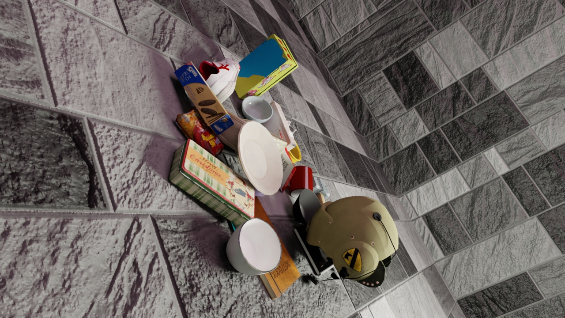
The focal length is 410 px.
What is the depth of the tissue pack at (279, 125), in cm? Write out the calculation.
Edge pixels: (270, 103), (294, 147)
Physical span ~ 16.6 cm
Span in pixels = sqrt((294 - 270)**2 + (147 - 103)**2) = 50 px
Depth = focal length * physical span / span in pixels = 410 * 16.6 / 50 = 136.1 cm
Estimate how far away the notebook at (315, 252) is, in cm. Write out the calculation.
Edge pixels: (301, 224), (324, 273)
Physical span ~ 16.4 cm
Span in pixels = sqrt((324 - 301)**2 + (273 - 224)**2) = 54 px
Depth = focal length * physical span / span in pixels = 410 * 16.4 / 54 = 124.5 cm
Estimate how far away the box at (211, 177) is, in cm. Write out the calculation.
Edge pixels: (173, 156), (254, 214)
Physical span ~ 21.7 cm
Span in pixels = sqrt((254 - 173)**2 + (214 - 156)**2) = 100 px
Depth = focal length * physical span / span in pixels = 410 * 21.7 / 100 = 89.0 cm
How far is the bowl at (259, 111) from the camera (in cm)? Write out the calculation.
Edge pixels: (241, 109), (272, 109)
Physical span ~ 10.3 cm
Span in pixels = 272 - 241 = 31 px
Depth = focal length * physical span / span in pixels = 410 * 10.3 / 31 = 136.2 cm
